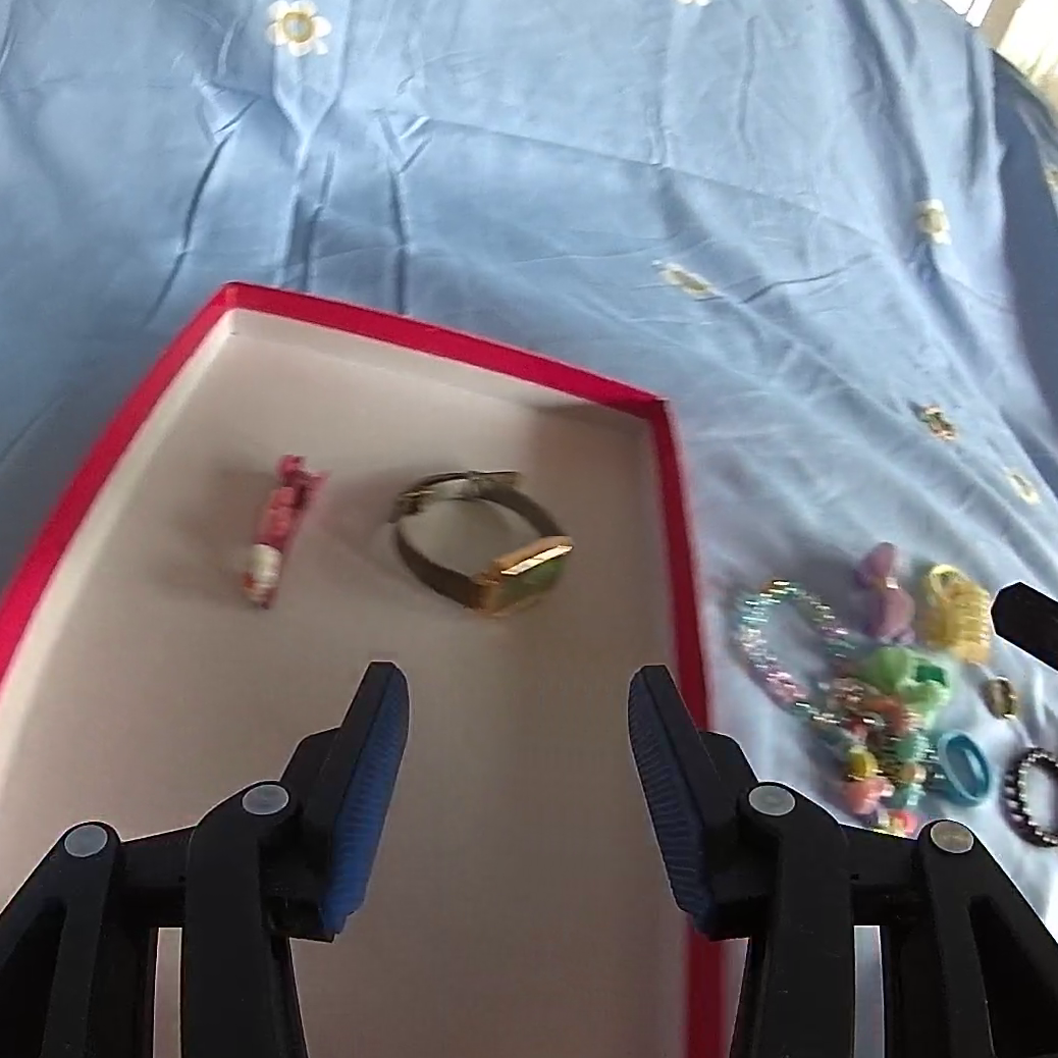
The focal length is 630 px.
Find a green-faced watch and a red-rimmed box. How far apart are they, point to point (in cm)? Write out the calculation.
Green-faced watch: pixel (515, 580), depth ≈ 20.7 cm
Red-rimmed box: pixel (521, 990), depth ≈ 13.7 cm
Gap across the image ≈ 10.8 cm
Depth gap = 20.7 - 13.7 = 7.0 cm
Total distance = √(gap across the image² + depth gap²) = √(10.8² + 7.0²) = 12.9 cm
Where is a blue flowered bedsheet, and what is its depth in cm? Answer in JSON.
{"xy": [509, 97], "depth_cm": 38.2}
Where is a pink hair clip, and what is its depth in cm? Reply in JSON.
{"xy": [294, 483], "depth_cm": 20.9}
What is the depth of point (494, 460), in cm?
25.8
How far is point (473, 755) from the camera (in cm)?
18.1
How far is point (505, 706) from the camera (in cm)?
19.3
